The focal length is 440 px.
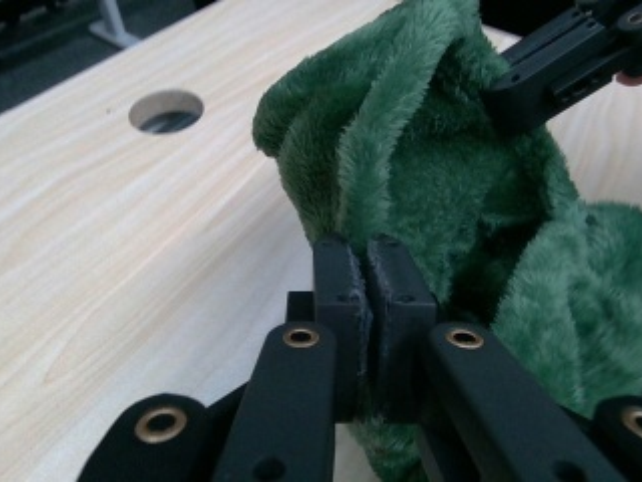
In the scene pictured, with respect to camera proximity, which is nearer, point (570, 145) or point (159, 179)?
point (159, 179)

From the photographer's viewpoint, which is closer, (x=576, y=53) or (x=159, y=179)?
(x=576, y=53)

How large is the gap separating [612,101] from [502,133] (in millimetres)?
225

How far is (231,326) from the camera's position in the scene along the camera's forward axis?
0.658 feet

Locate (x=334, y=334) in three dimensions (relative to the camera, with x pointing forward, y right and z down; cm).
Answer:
(7.2, 0.2, 1.5)

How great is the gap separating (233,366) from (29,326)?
0.319 ft

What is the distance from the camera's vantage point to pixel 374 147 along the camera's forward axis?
98 millimetres

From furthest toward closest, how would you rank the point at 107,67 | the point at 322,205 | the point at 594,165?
the point at 107,67 > the point at 594,165 > the point at 322,205

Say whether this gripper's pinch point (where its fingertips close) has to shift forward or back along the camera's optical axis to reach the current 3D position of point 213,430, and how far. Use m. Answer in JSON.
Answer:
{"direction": "back", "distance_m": 0.056}

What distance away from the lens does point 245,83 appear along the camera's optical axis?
319 millimetres

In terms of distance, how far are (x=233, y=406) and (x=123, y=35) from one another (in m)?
1.811

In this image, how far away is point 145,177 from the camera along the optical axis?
10.12 inches

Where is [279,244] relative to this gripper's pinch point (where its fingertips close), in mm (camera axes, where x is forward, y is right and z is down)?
(117, -30, -6)

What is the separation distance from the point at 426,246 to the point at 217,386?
0.104 m

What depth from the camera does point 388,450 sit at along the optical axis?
10.9cm

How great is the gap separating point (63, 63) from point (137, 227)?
5.319ft

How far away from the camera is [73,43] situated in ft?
5.178

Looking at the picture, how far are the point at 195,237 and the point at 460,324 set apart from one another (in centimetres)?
18.1

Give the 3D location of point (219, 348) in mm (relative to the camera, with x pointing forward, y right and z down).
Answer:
(194, -45, 48)

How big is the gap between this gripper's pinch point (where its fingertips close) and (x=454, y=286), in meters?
0.079

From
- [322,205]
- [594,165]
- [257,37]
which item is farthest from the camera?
[257,37]

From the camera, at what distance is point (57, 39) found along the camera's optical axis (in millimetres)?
1593

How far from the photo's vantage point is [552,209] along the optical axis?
161 mm

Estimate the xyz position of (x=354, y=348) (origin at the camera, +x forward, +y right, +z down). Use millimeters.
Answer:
(80, 6, 20)

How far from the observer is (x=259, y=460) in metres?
0.048

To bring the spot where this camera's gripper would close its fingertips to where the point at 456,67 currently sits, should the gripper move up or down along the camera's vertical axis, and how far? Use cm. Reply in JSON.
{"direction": "up", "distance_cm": 6.8}

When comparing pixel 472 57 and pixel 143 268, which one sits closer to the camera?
pixel 472 57
